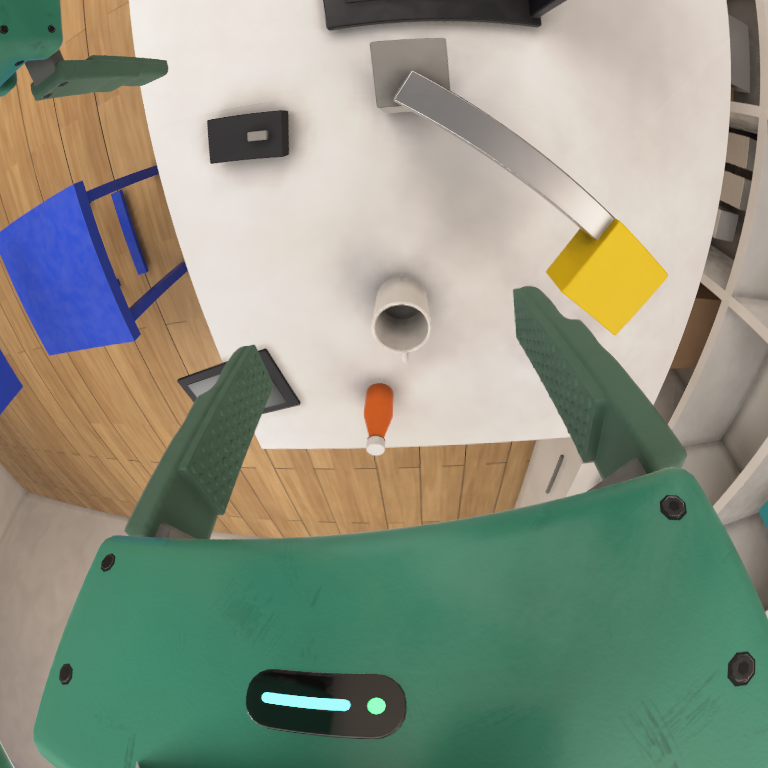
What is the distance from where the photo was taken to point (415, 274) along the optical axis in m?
0.502

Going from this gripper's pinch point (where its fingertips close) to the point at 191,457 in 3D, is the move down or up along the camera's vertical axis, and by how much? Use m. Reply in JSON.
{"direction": "down", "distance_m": 0.039}

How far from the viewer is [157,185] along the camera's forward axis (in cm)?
103.8

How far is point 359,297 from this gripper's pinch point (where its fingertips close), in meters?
0.401

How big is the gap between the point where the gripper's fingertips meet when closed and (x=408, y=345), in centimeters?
34.7

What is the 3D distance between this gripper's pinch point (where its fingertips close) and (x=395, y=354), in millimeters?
449

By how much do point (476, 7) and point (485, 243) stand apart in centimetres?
31.8

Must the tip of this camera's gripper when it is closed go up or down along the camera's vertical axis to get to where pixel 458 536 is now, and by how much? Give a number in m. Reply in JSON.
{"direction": "down", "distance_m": 0.038}

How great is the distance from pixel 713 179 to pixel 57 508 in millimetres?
5226

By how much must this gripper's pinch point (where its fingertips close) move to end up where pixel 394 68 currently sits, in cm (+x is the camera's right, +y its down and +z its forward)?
(0.8, -22.9, 7.0)

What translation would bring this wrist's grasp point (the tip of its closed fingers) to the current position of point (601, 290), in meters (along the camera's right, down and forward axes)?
(0.208, -0.072, 0.159)

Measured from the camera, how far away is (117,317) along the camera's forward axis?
34.18 inches

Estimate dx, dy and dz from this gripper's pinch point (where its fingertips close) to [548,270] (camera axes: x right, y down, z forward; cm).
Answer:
(16.9, -9.9, 19.7)

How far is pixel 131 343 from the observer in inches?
59.29

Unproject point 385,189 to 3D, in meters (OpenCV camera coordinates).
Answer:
(0.002, -0.247, 0.425)

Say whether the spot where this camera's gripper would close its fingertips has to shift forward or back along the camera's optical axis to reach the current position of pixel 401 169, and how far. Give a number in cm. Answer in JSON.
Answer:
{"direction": "forward", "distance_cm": 26.2}

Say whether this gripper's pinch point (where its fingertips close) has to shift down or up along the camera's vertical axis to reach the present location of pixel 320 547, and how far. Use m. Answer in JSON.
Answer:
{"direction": "down", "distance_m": 0.041}

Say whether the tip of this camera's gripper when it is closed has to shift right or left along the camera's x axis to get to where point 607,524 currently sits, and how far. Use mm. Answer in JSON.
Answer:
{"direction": "right", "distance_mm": 29}

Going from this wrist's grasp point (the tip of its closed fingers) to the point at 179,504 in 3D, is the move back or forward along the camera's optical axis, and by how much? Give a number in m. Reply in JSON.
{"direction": "back", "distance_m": 0.058}

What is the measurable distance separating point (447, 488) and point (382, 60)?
211.4cm
